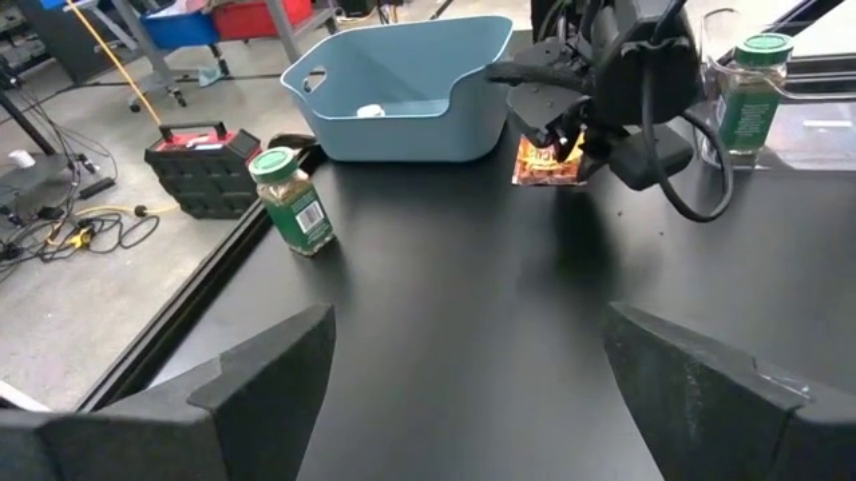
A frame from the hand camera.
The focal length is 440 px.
Give me the longest visible dimension of the green-capped jar at pixel column 284, row 185. [m] A rough figure will do.
Answer: My estimate is 0.1 m.
How far is the red box at pixel column 242, row 26 from me, looking through this camera in m? A rough figure will do.
Answer: 2.9 m, roughly.
What distance is the green-capped jar at pixel column 284, row 185 from the camera at in m? A rough figure will do.
Answer: I'd estimate 0.4 m.
Width of the green-capped jar at pixel column 284, row 185 greater than 0.03 m?
Answer: Yes.
